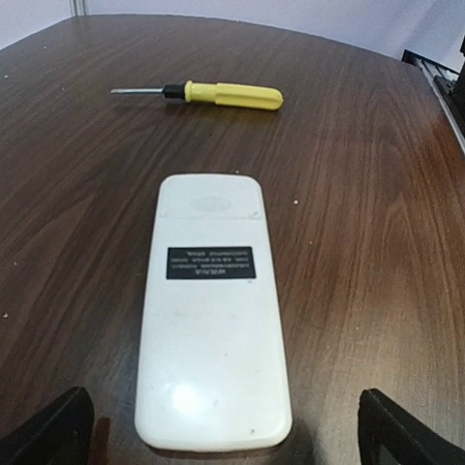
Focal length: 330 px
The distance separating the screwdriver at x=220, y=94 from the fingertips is 23 centimetres.
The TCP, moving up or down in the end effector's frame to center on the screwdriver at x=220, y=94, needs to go 9 centimetres up.
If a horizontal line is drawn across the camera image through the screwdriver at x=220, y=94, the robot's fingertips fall below it.
